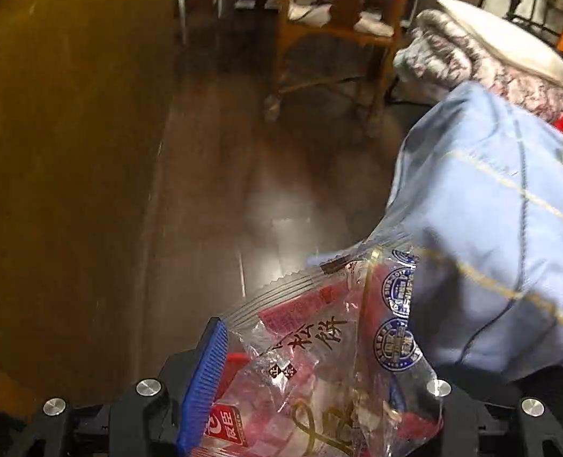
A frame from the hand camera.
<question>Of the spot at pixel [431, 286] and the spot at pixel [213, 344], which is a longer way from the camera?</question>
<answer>the spot at pixel [431, 286]</answer>
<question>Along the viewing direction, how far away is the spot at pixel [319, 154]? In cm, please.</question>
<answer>115.4 cm</answer>
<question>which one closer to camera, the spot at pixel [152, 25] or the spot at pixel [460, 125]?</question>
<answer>the spot at pixel [460, 125]</answer>
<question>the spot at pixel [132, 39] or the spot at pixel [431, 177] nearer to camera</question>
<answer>the spot at pixel [431, 177]</answer>
